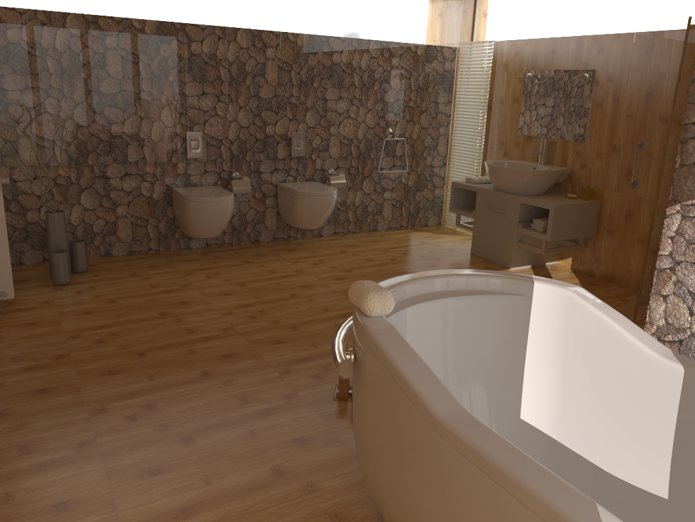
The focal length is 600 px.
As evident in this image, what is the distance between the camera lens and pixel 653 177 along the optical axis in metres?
3.47

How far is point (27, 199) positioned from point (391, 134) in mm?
2993

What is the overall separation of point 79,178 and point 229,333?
1914 millimetres

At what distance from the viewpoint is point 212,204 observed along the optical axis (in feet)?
14.2

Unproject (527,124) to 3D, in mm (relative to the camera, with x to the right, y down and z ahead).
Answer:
(1502, -1144, 5037)

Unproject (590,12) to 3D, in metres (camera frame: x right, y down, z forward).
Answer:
(1.84, -1.89, 4.58)

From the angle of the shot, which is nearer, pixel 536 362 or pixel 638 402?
pixel 638 402

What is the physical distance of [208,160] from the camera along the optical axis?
15.5 ft

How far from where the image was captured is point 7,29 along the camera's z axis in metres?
3.87

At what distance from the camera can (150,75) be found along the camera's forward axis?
4.36 meters

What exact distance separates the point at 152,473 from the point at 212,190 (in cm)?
284

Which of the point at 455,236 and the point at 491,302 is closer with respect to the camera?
the point at 491,302

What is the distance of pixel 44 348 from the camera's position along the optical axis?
300 centimetres

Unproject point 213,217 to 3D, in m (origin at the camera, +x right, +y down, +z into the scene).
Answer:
(-0.98, -0.31, 4.39)

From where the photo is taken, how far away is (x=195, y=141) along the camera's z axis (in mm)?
4637

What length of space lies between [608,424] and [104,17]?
399cm

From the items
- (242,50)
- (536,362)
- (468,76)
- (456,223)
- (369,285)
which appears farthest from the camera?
(468,76)

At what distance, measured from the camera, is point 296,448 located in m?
2.26

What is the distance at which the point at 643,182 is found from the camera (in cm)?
349

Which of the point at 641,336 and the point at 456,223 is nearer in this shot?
the point at 641,336

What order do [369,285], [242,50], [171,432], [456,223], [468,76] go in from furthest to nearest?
[468,76] > [456,223] > [242,50] > [171,432] > [369,285]

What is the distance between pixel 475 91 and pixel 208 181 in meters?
2.58

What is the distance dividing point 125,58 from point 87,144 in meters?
0.66
